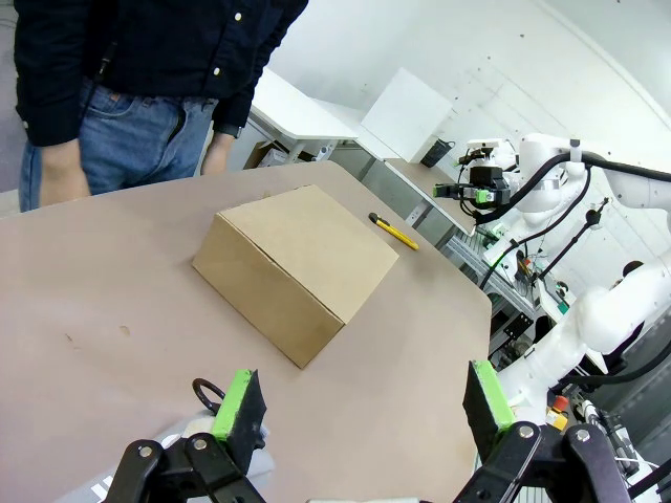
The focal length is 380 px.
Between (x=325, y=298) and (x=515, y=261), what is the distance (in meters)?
1.757

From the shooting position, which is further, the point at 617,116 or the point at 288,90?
the point at 617,116

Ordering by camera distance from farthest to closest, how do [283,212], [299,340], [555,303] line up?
[555,303] → [283,212] → [299,340]

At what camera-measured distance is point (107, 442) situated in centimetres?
22.9

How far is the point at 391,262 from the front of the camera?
544 mm

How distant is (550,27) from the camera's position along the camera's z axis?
7.849 ft

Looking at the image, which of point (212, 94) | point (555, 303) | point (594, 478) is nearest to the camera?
point (594, 478)

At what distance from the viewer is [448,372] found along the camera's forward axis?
0.582 m

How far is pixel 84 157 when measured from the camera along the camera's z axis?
1.508 ft

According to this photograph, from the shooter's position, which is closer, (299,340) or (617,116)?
(299,340)

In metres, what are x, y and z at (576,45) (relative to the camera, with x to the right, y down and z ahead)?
(1.997, -1.760, 2.355)

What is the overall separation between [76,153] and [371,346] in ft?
1.622

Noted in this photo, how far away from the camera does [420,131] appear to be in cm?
202.0

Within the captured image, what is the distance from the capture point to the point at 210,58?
471 mm

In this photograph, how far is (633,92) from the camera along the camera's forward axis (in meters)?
2.254

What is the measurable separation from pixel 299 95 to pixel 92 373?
4.525 ft

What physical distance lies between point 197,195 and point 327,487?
17.03 inches

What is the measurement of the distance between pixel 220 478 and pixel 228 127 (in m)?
0.719

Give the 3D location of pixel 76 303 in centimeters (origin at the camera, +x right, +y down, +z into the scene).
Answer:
(-24.3, 4.3, 29.6)

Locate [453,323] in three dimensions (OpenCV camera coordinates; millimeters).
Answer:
(233, 131, 723)

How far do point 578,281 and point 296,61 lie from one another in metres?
2.937

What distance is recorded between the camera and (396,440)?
40.9cm

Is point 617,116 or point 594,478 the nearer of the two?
point 594,478
